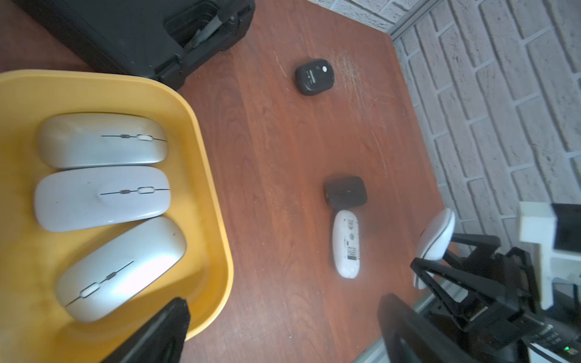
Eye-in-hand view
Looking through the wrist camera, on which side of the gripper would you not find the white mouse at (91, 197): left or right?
Right.
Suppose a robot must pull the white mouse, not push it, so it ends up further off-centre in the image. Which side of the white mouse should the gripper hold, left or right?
Left.
